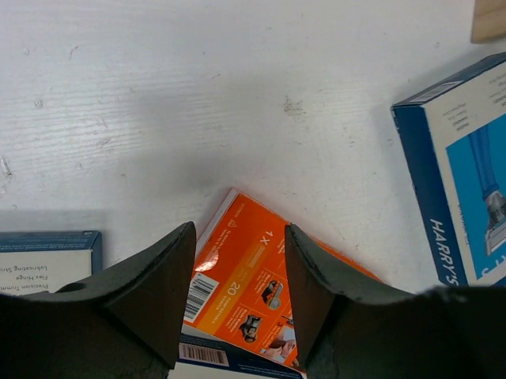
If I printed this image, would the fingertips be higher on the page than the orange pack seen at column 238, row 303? yes
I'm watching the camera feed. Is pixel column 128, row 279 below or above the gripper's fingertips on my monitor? below
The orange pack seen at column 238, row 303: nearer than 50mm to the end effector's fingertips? no
